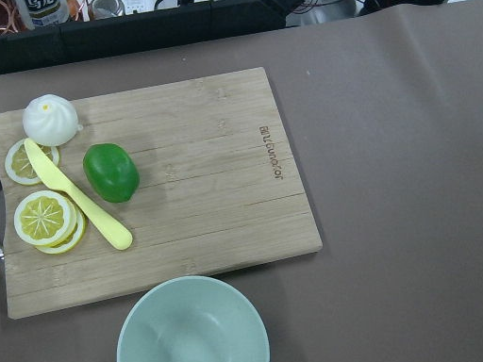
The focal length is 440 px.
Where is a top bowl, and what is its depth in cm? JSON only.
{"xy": [193, 349], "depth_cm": 44.4}
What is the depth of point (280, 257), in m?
0.470
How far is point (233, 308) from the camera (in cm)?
42.6
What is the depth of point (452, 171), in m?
0.524
